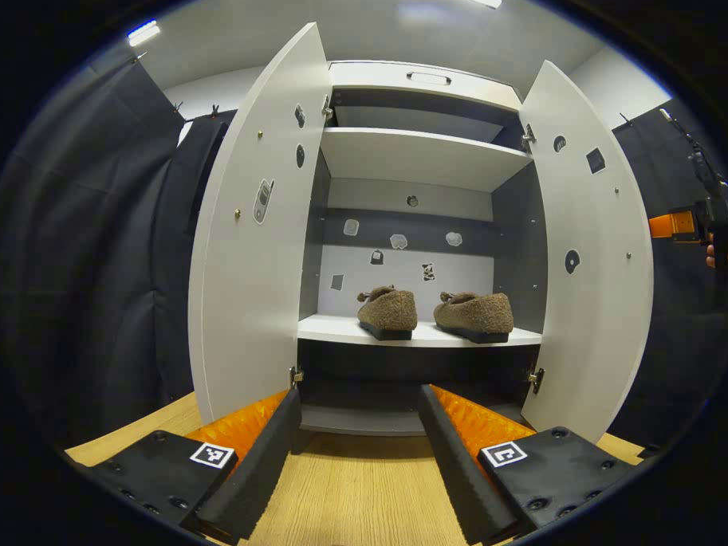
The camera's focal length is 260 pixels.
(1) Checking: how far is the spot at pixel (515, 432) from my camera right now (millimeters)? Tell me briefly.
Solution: From where the picture was taken, the spot at pixel (515, 432) is about 78 mm away.
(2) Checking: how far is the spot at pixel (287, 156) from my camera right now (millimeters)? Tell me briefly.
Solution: From where the picture was taken, the spot at pixel (287, 156) is about 306 mm away.
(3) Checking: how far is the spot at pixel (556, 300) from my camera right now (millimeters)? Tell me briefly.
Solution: From where the picture was taken, the spot at pixel (556, 300) is about 389 mm away.
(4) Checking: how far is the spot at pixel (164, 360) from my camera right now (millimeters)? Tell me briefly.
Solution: From where the picture was taken, the spot at pixel (164, 360) is about 741 mm away.
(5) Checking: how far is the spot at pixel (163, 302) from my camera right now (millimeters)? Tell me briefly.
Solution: From where the picture was taken, the spot at pixel (163, 302) is about 765 mm away.
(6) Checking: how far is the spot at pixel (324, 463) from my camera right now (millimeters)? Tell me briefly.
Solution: From where the picture was taken, the spot at pixel (324, 463) is about 422 mm away.
